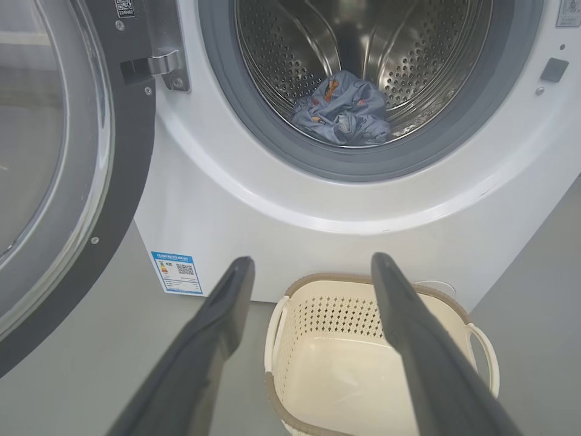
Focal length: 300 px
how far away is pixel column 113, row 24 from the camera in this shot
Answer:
Maybe 22.5 cm.
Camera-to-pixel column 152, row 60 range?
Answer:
Roughly 27.0 cm.
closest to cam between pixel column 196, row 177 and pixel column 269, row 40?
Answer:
Pixel column 196, row 177 is closer to the camera.
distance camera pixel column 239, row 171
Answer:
Its depth is about 37.9 cm.
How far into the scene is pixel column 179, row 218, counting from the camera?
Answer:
Close to 42.4 cm.
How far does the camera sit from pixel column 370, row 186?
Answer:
The depth is 37.5 cm.
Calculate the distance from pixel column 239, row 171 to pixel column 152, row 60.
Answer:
Roughly 15.1 cm.
